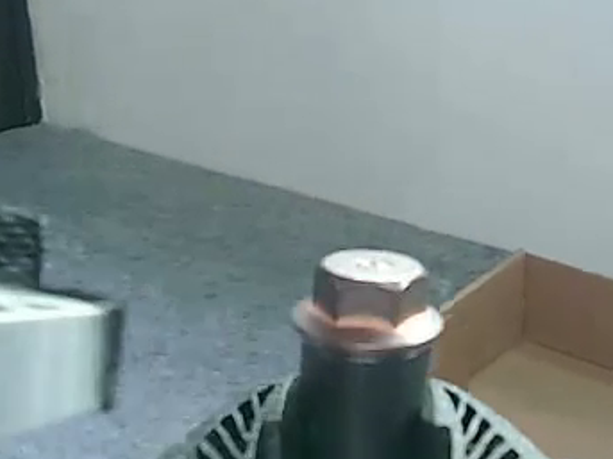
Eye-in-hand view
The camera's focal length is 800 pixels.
In this photo, of pixel (x=315, y=415) and pixel (x=140, y=299), the one closer to the camera is pixel (x=315, y=415).
The segment joining pixel (x=140, y=299) and the copper bolt at (x=369, y=293) has a length of 38.3 cm.
The copper bolt at (x=369, y=293) lies at roughly 10.6 cm from the camera.
The photo places pixel (x=520, y=386) at a depth of 37.5 cm.
Comparing how far pixel (x=342, y=104) and pixel (x=606, y=343) are from the camera, the farther is pixel (x=342, y=104).
